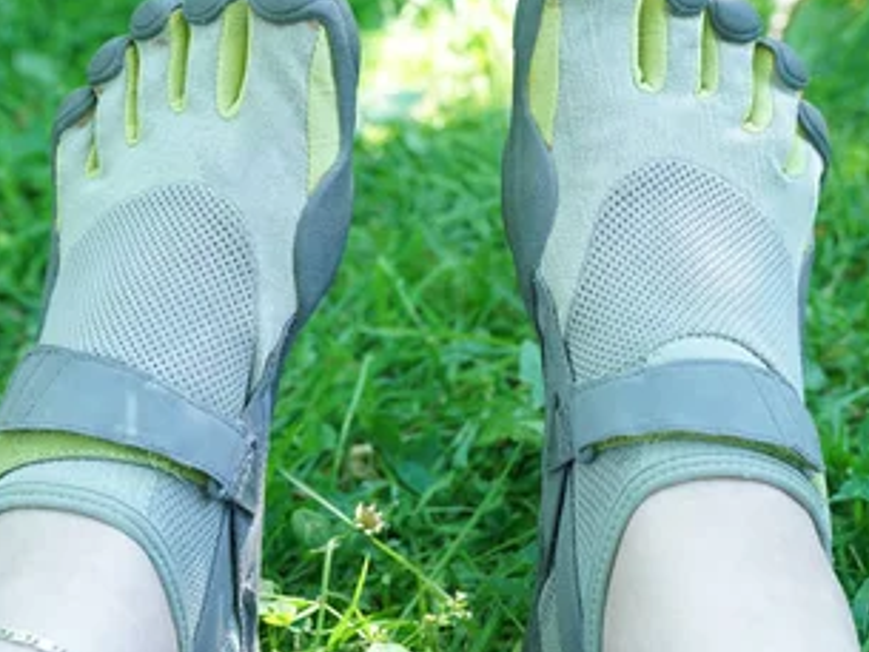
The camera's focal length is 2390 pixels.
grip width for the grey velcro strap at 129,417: 0.023m
